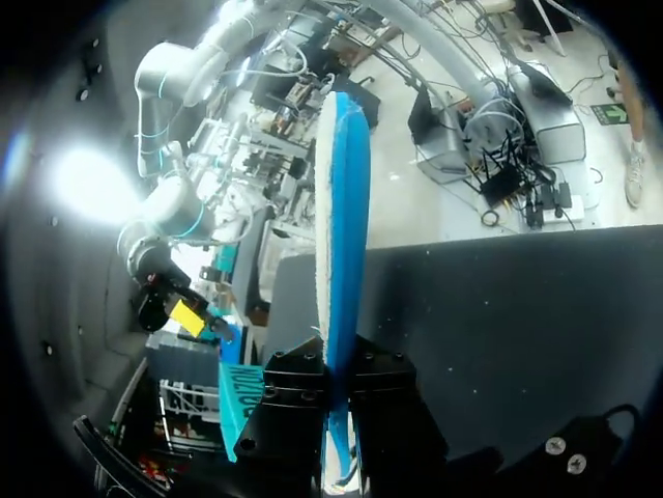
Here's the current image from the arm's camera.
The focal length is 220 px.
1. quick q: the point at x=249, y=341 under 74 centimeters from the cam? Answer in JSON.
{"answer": false}
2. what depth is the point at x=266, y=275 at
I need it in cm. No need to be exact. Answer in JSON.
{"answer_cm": 131}
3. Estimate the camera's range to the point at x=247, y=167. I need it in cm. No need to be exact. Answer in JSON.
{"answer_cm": 348}
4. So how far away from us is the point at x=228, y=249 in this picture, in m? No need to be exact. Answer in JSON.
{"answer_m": 2.60}
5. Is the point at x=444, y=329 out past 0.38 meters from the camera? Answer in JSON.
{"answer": false}
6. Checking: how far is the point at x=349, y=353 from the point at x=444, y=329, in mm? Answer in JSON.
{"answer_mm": 172}
